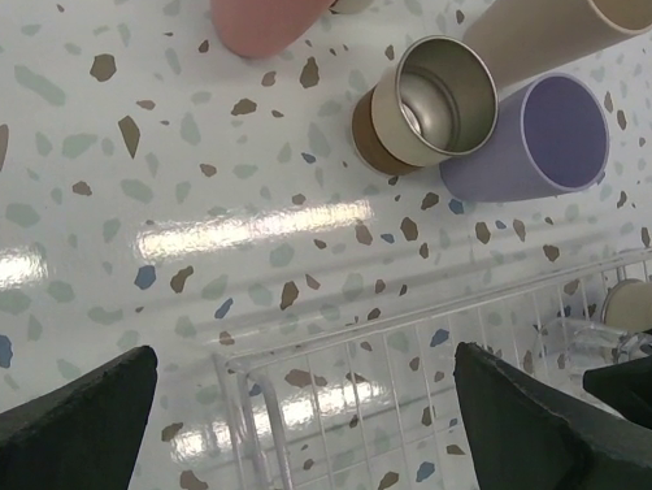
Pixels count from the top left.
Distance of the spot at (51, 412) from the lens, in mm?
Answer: 93 millimetres
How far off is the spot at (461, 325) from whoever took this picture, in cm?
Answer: 40.6 centimetres
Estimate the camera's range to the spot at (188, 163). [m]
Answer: 0.339 metres
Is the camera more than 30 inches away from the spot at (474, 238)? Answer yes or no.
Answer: No
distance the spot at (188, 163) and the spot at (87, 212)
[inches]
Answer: 2.8 inches
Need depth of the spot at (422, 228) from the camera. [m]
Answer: 0.401 metres
